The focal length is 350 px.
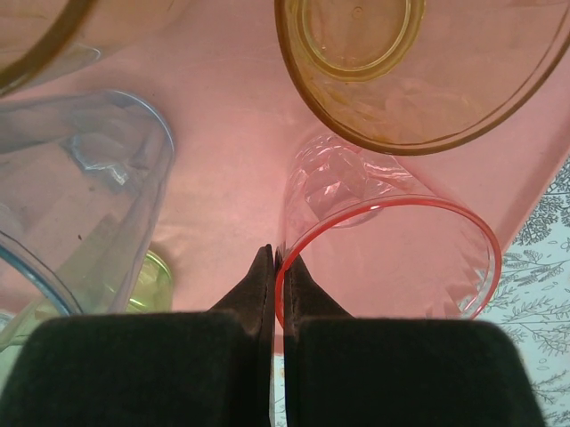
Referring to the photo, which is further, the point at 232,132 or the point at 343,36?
the point at 232,132

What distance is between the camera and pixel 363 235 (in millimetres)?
229

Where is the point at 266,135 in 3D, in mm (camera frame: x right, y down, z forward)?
(-11, -43, 195)

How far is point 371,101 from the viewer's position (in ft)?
0.613

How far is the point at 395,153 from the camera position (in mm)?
109

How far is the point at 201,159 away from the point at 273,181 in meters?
0.043

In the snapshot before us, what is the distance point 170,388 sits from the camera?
3.1cm

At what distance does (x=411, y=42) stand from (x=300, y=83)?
103 millimetres

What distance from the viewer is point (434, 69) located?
0.604 feet

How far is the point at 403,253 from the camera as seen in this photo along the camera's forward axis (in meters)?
0.231

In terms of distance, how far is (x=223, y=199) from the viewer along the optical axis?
212 mm

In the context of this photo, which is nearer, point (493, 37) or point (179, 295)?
point (493, 37)

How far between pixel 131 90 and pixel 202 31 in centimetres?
4.8

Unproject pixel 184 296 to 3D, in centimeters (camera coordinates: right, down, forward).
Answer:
(-7.2, 6.0, 24.7)

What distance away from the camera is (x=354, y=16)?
0.169 m

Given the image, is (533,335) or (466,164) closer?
(466,164)

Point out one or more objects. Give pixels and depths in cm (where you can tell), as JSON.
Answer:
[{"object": "amber glass", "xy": [419, 72]}, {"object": "tray", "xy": [223, 178], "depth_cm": 20.6}, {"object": "blue glass", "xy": [81, 187]}]

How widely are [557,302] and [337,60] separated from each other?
26.4 cm
